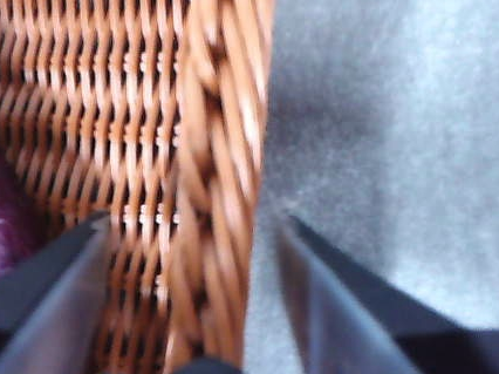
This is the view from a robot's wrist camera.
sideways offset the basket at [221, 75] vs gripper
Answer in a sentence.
The TCP must translate sideways to align with the basket at [221, 75], by 0.004 metres to the right.
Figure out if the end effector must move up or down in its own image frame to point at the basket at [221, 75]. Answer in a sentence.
To face the basket at [221, 75] head-on, the arm should shift in its camera frame up.
